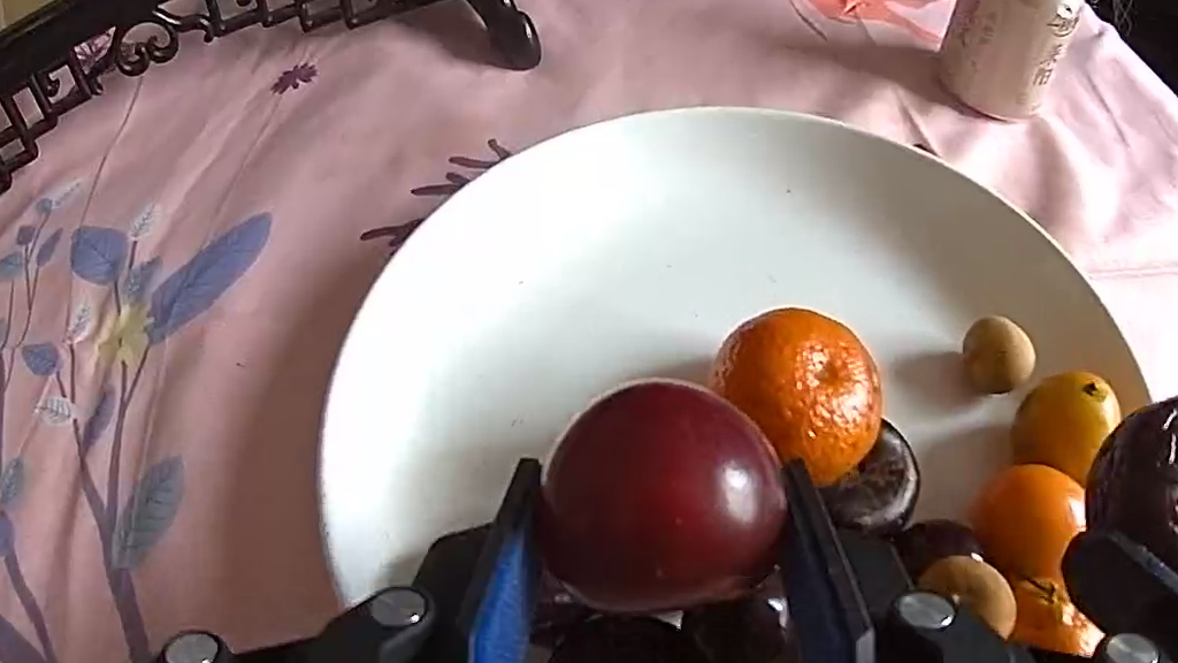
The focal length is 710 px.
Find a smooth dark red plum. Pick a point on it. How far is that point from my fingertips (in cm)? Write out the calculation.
Where the fingertips would meet: pixel (656, 479), depth ≈ 13.1 cm
Smooth dark red plum: pixel (664, 497), depth ≈ 9.7 cm
Ahead = object depth − fingertip depth = 9.7 − 13.1 = -3.4 cm
Right of the fingertips ≈ 0.1 cm
Down from the fingertips ≈ -0.6 cm
Total distance = √(ahead² + right² + down²) = √((-3.4)² + 0.1² + (-0.6)²) = 3.5 cm
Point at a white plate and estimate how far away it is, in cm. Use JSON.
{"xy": [543, 279], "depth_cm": 23.7}
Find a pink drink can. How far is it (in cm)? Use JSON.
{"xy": [1014, 25], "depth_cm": 29.5}
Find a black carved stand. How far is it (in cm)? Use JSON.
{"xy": [198, 25], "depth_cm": 29.0}
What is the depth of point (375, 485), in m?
0.174
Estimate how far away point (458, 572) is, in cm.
8.9
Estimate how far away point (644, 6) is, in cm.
38.3
